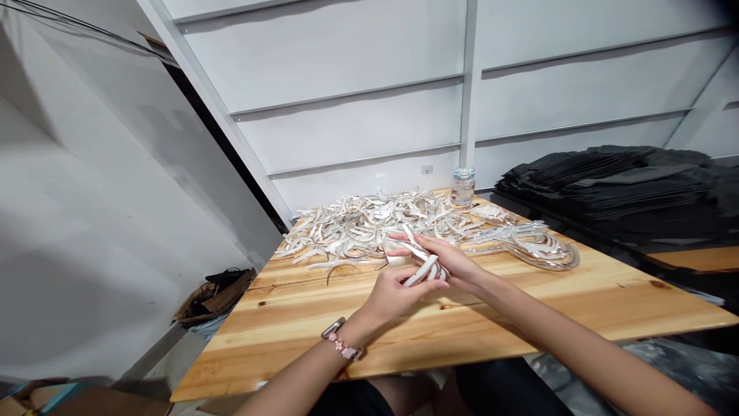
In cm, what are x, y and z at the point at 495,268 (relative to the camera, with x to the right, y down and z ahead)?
(26.4, 17.0, 38.7)

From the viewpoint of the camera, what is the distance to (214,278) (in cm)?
121.9

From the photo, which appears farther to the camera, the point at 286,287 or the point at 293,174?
the point at 293,174

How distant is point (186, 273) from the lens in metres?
1.22

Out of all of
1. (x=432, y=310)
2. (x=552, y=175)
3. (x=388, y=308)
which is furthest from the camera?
(x=552, y=175)

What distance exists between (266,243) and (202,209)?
0.58 m

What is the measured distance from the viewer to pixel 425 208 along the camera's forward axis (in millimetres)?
637

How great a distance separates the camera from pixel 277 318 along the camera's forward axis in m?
0.35

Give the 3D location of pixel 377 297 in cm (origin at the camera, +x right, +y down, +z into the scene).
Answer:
(0.8, 16.4, 25.1)

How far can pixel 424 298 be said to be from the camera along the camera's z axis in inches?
13.26

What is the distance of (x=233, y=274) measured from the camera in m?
1.25

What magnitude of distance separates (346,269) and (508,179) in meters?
0.80

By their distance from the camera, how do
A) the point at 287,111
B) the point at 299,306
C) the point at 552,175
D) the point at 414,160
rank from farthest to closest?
the point at 414,160 → the point at 287,111 → the point at 552,175 → the point at 299,306

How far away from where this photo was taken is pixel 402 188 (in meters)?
0.88

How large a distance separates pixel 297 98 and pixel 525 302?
93.4 centimetres

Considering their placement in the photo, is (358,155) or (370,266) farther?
(358,155)

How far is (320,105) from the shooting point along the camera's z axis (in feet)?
2.19

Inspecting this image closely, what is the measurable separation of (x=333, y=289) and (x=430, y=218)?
0.38m

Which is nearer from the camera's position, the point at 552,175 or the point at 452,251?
the point at 452,251

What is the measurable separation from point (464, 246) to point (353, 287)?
0.30 m

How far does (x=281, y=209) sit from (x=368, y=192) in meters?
0.43

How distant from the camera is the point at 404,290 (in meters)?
0.24

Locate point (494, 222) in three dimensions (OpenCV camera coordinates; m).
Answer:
(0.363, 0.057, 0.539)
